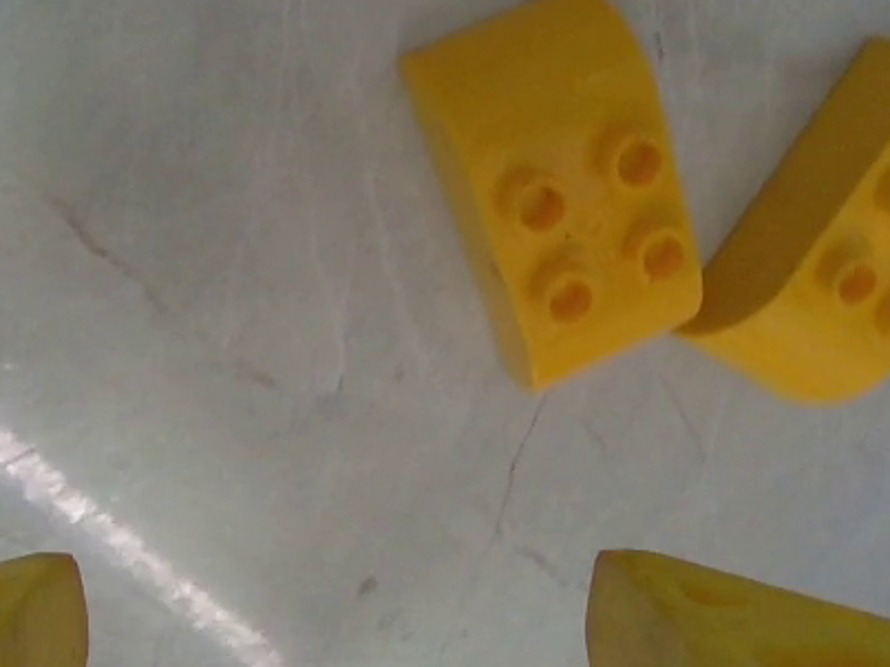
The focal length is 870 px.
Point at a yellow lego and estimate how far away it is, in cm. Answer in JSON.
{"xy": [539, 100], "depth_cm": 12.8}
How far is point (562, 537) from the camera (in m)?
0.18
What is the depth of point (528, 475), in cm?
16.9
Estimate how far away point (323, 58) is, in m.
0.14
